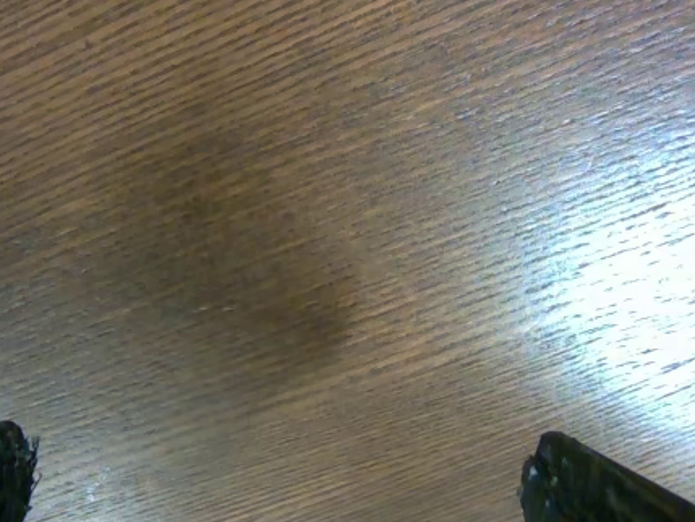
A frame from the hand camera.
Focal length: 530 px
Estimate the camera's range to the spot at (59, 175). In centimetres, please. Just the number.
12.1

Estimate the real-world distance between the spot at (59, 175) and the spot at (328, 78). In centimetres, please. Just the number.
6.9

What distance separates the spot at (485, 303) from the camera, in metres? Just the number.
0.139

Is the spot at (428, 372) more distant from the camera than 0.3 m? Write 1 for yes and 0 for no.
0

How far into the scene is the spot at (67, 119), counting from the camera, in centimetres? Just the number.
11.8

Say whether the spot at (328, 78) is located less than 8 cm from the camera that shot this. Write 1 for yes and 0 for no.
0

